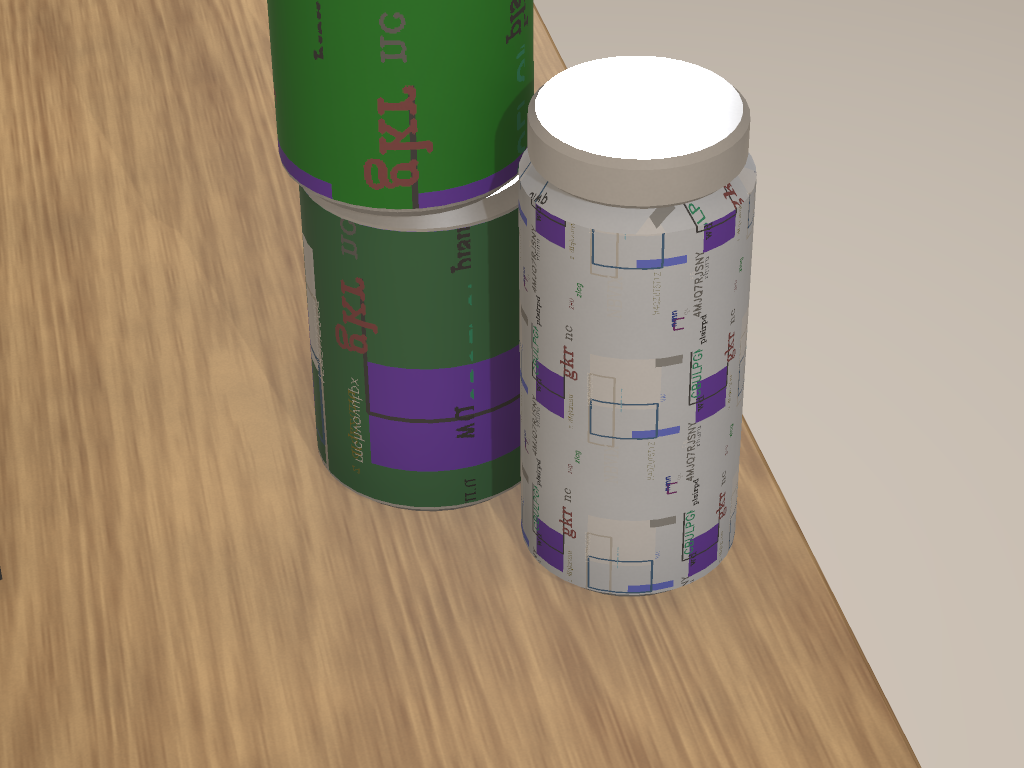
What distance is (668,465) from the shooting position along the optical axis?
26.45 inches

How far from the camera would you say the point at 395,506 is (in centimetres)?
73.5

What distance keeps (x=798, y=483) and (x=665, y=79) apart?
4.448ft

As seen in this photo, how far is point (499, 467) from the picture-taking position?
2.405 feet

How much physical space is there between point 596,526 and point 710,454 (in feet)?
0.13

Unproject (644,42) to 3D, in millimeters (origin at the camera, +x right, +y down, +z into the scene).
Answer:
(144, -371, 2601)

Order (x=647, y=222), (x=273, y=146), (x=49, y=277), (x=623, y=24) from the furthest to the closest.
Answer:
(x=623, y=24) → (x=273, y=146) → (x=49, y=277) → (x=647, y=222)

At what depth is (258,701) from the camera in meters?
0.67

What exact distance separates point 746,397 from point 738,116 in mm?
1454

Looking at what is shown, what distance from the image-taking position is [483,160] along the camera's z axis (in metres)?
0.67

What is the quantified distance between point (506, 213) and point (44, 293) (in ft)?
0.74

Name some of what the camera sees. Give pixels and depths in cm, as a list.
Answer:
- can (416,350): 69.9 cm

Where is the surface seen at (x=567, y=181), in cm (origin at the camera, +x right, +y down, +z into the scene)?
(1.5, -5.3, 62.7)

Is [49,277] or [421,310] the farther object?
[49,277]

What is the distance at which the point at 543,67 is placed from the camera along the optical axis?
0.97 m

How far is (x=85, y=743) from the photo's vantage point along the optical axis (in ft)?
2.17

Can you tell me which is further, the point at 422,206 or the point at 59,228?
the point at 59,228

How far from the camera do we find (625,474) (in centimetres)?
67.2
